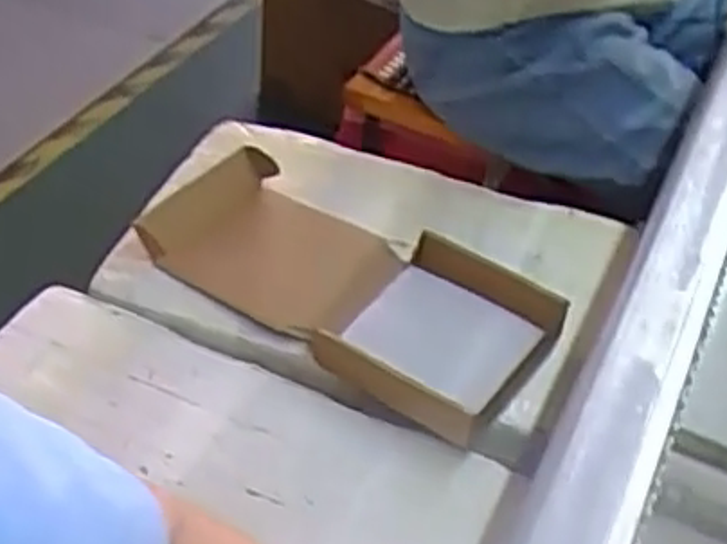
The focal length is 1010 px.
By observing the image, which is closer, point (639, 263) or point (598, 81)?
point (639, 263)

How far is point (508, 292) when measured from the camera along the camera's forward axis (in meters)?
0.87

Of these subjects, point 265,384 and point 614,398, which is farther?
point 265,384

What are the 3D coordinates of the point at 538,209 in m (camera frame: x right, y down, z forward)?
(0.176, -0.062, 1.019)

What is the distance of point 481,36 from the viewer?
113.4cm

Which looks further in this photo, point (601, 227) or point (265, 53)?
point (265, 53)

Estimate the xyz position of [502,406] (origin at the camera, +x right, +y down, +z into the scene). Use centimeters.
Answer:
(11.2, 10.8, 81.5)

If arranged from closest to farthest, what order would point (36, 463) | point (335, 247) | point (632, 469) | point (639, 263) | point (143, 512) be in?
point (36, 463), point (143, 512), point (632, 469), point (639, 263), point (335, 247)

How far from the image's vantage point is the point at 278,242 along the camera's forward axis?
95.0 cm

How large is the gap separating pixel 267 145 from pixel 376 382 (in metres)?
0.34

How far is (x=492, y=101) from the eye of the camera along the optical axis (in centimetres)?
114.4

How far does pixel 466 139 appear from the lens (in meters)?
1.20

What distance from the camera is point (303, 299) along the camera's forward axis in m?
0.89

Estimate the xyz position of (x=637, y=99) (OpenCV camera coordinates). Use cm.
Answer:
(28.6, -17.9, 106.0)

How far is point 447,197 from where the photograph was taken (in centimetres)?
103.2

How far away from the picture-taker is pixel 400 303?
896mm

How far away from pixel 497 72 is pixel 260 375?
0.49 m

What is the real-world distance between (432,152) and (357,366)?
48.4 cm

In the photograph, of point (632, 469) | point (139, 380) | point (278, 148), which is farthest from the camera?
point (278, 148)

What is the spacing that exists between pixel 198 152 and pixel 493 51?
1.130ft

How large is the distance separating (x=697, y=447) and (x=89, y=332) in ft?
1.60

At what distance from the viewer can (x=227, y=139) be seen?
1.05m

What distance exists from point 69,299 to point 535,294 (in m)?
0.40
